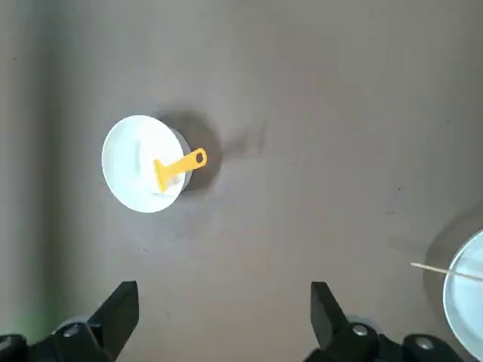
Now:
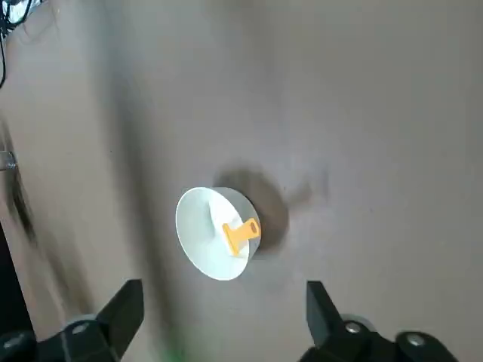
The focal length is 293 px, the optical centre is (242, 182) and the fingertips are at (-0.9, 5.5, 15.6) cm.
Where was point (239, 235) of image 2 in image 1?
[174, 170]
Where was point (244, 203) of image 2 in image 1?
[183, 141]
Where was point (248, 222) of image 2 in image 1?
[193, 153]
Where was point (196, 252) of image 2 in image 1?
[119, 183]
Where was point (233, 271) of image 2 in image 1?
[156, 206]
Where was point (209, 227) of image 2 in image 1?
[136, 162]
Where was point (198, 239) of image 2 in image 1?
[122, 171]
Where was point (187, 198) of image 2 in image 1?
[123, 125]
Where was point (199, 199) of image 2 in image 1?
[135, 129]
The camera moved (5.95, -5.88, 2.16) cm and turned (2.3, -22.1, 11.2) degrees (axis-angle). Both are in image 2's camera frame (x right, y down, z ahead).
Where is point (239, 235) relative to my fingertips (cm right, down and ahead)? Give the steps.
In image 1: (174, 170)
Lens distortion: small
Without the rotation = (174, 170) rotated by (-2.3, 22.1, -11.2) degrees = (288, 184)
Parallax in y = 184 - 235 = -51 px
Pixels from centre = 184 - 182 = 2 px
Depth = (focal length × move down - pixels from centre × move ahead) / parallax = (293 × (-5.88) - 2 × 2.16) / (-51) = (-1722.84 - 4.32) / (-51) = -1727.16 / (-51) = 33.9 cm
Right of the camera = (x - centre x) × depth / focal length = (239 - 242) × 33.9 / 293 = -0.3 cm
Down from the camera = (y - centre y) × depth / focal length = (235 - 182) × 33.9 / 293 = 6.1 cm
From the fingertips = (right, down, depth) - fingertips = (-0.3, 6.1, 33.9) - (-0.9, 5.5, 15.6) = (0.6, 0.6, 18.3) cm
Between the fingers? no
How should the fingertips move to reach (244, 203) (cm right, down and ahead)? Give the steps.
In image 1: (183, 141)
Lens distortion: small
Without the rotation = (183, 141) rotated by (-2.3, 22.1, -11.2) degrees = (291, 154)
Parallax in y = 154 - 203 = -49 px
Pixels from centre = 154 - 182 = -28 px
Depth = (focal length × move down - pixels from centre × move ahead) / parallax = (293 × (-5.88) - (-28) × 2.16) / (-49) = (-1722.84 - (-60.48)) / (-49) = -1662.36 / (-49) = 33.9 cm
Right of the camera = (x - centre x) × depth / focal length = (244 - 242) × 33.9 / 293 = 0.2 cm
Down from the camera = (y - centre y) × depth / focal length = (203 - 182) × 33.9 / 293 = 2.4 cm
From the fingertips = (right, down, depth) - fingertips = (0.2, 2.4, 33.9) - (-0.9, 5.5, 15.6) = (1.1, -3.1, 18.3) cm
Between the fingers? no
